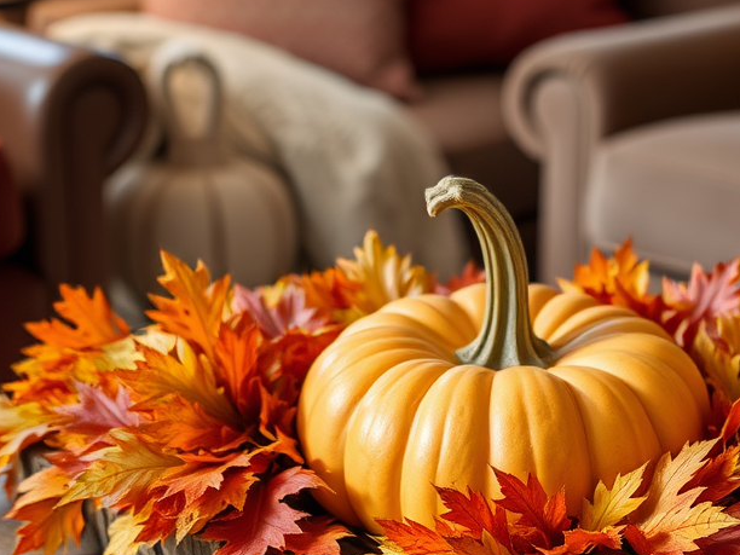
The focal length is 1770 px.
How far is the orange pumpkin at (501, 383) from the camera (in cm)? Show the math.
Edges: (426, 190), (707, 414)
Physical size ≈ 24.2 cm
Size in pixels = √((707 − 426)² + (414 − 190)²) = 359 px
Depth = focal length × physical size ÷ size in pixels = 1770 × 24.2 ÷ 359 = 119.3 cm
